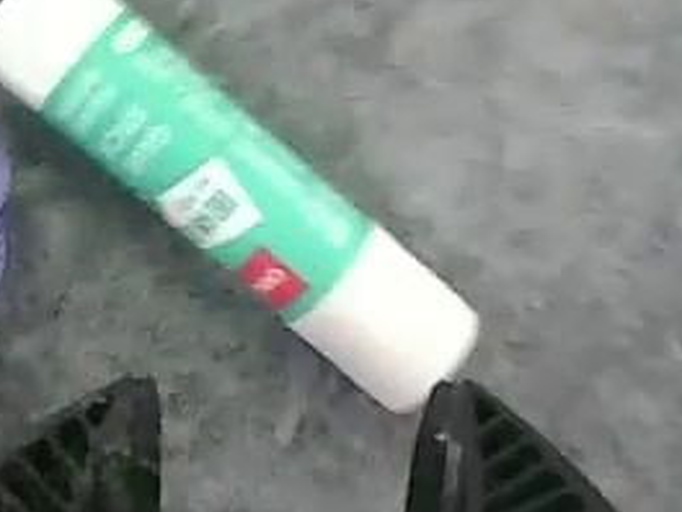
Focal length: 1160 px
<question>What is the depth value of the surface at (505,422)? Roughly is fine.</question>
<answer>128 mm</answer>
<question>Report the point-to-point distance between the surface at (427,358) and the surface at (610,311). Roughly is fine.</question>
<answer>37 mm</answer>
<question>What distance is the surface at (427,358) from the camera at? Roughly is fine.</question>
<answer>168 mm</answer>
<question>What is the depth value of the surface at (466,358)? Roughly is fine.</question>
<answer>186 mm</answer>
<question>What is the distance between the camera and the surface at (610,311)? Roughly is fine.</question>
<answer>189 mm</answer>
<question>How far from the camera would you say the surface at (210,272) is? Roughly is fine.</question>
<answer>180 mm</answer>
